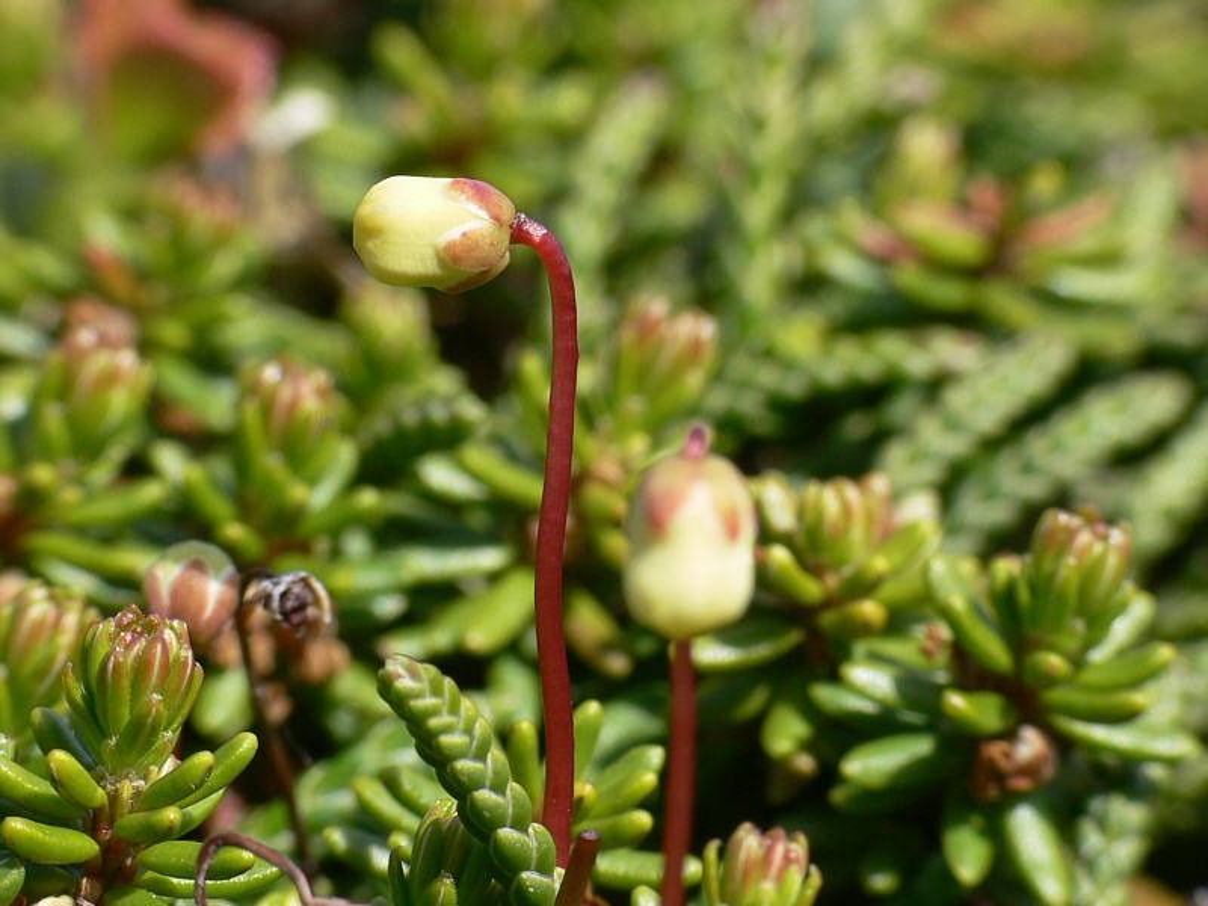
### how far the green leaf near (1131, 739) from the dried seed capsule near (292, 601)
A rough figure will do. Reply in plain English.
Roughly 1 inch in a straight line.

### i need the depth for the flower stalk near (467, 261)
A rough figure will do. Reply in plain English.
The depth is 2 inches.

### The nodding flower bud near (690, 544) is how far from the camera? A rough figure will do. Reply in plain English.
Roughly 2 inches from the viewpoint.

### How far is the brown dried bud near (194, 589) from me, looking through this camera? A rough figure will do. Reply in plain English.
Approximately 3 inches.

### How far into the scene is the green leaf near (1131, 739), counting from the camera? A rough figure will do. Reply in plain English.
About 3 inches from the camera.

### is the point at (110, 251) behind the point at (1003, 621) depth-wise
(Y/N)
Y.

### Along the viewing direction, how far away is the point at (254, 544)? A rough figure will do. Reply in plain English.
3 inches from the camera.

